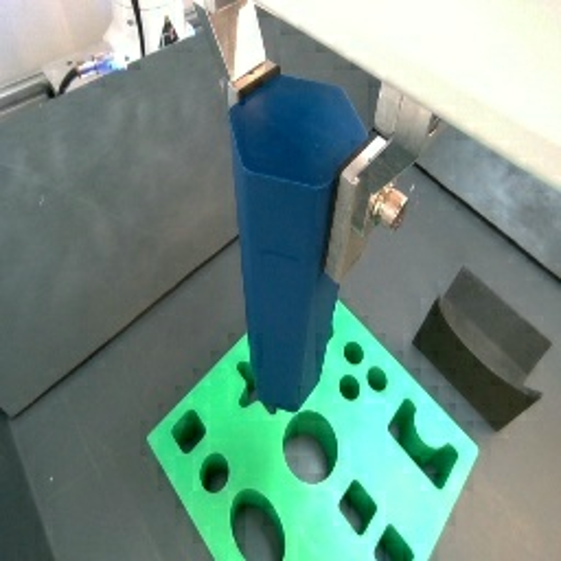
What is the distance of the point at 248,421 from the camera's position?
0.331 metres

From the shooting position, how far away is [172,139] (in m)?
0.451

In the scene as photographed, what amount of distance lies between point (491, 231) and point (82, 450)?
2.023 feet

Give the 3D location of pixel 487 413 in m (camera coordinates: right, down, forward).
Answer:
(0.246, 0.113, 0.392)

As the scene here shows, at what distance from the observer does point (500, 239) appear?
53.8 centimetres

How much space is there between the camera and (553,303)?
0.483m

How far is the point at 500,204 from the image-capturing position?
21.65 inches

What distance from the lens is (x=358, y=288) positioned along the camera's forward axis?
1.581ft

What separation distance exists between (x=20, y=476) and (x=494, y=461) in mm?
496

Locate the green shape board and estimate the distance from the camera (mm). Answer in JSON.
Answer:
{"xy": [268, 430], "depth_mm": 329}

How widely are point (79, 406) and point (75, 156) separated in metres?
0.211

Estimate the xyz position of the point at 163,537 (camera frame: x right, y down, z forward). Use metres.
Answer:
(-0.105, 0.182, 0.324)

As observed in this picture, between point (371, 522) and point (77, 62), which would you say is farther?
point (77, 62)

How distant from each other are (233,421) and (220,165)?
28.1cm

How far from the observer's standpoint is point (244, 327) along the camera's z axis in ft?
1.455

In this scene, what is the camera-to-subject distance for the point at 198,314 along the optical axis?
45.0 cm

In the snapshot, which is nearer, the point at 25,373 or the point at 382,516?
the point at 382,516

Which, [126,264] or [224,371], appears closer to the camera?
[224,371]
